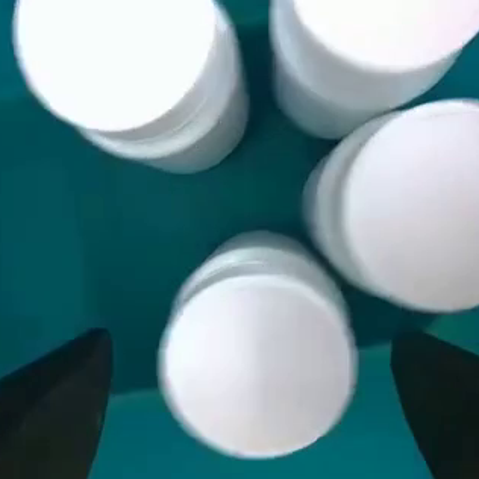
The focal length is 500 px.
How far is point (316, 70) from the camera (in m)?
0.101
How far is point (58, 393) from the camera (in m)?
0.079
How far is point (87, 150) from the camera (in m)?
0.166
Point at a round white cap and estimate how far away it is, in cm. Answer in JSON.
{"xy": [258, 346], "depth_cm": 10.1}
